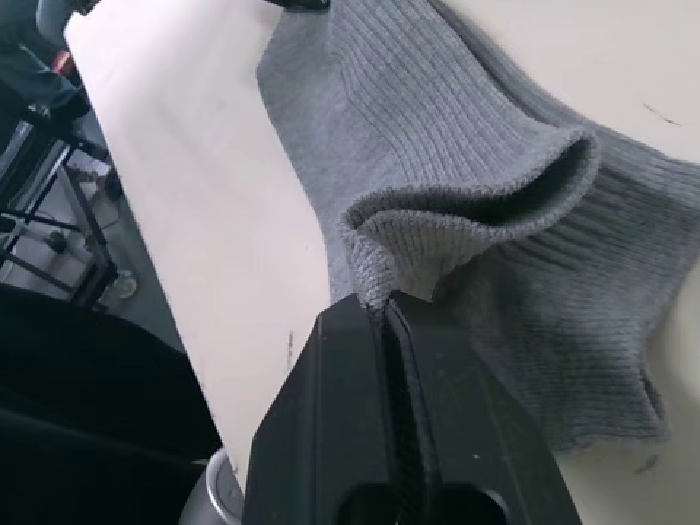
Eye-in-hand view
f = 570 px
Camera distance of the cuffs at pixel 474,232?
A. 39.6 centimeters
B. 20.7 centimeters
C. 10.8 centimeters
C.
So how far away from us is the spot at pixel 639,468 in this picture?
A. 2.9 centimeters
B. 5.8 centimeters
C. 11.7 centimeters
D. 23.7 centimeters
C.
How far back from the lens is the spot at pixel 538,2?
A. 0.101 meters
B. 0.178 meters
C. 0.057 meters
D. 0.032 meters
B.
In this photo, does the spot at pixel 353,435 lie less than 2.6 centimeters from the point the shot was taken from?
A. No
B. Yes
A.
